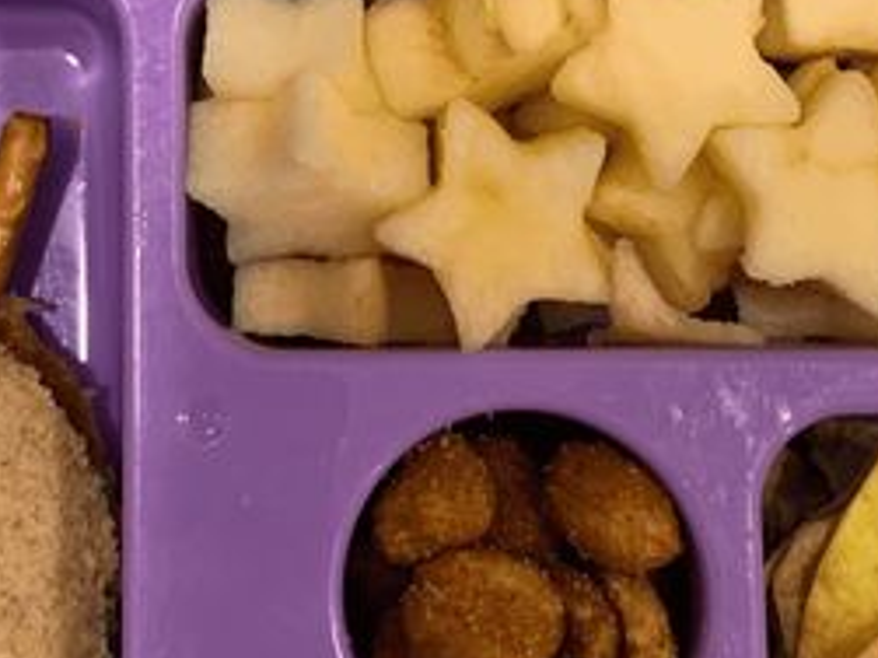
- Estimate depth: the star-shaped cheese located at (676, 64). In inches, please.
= 16
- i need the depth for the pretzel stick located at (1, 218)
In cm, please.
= 41
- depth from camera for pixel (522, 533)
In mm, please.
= 394
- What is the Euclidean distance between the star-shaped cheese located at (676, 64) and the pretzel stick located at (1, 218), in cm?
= 8
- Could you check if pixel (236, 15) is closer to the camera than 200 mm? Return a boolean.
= False
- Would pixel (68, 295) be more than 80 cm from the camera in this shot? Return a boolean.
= False
